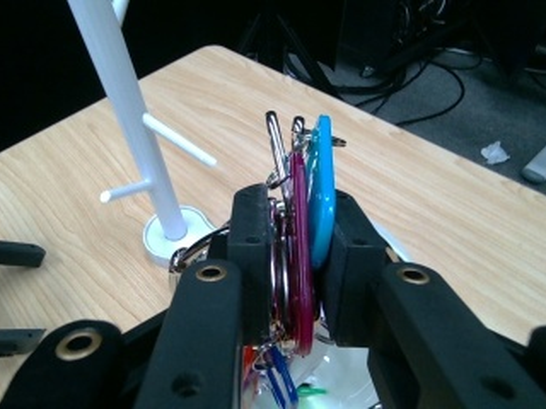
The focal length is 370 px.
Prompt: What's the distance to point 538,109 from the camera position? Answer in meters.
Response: 1.437 meters.

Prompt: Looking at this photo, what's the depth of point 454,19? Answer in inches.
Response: 64.8 inches.

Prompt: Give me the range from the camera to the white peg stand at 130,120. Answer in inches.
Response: 8.9 inches.

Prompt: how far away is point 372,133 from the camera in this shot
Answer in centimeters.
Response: 41.5 centimeters.

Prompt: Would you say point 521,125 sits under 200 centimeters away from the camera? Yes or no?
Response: Yes.

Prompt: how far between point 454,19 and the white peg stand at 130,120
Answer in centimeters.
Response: 183.9 centimeters.

